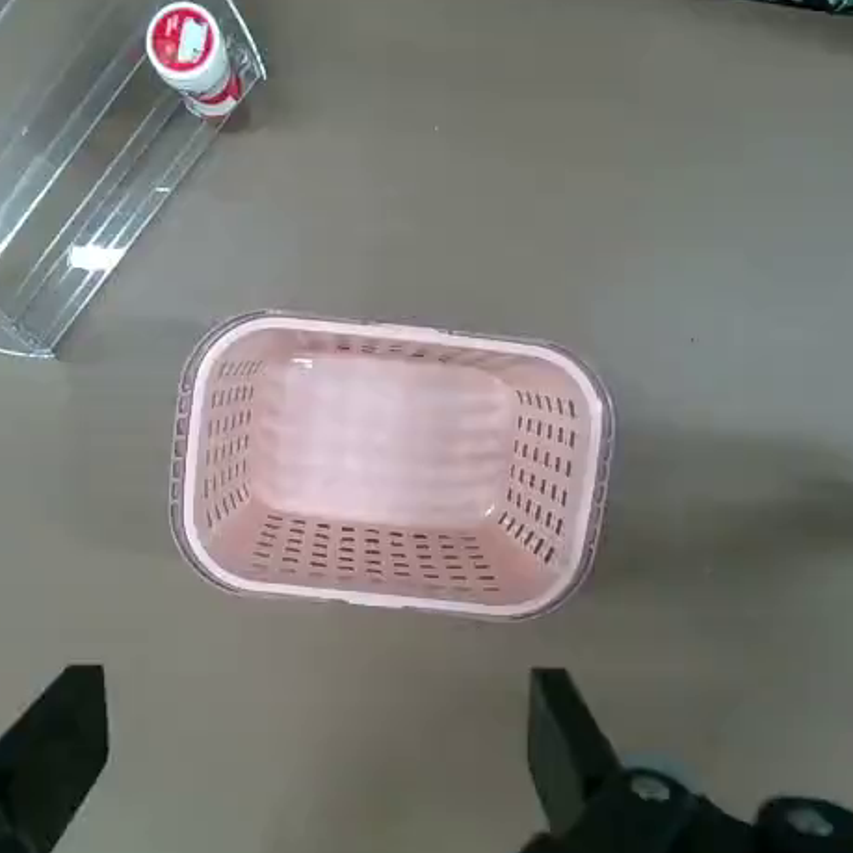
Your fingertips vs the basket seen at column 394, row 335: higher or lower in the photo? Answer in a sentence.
In the photo, the fingertips appear lower than the basket seen at column 394, row 335.
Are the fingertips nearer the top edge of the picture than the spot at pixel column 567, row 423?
No.
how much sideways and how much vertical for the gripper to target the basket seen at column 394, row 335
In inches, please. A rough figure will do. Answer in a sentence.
To aim the arm at the basket, jog it 1 inch right and 3 inches up.
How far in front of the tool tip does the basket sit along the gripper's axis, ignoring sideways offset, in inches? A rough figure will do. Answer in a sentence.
Looking down the gripper's axis, the fingertips are behind the basket by 14 inches.
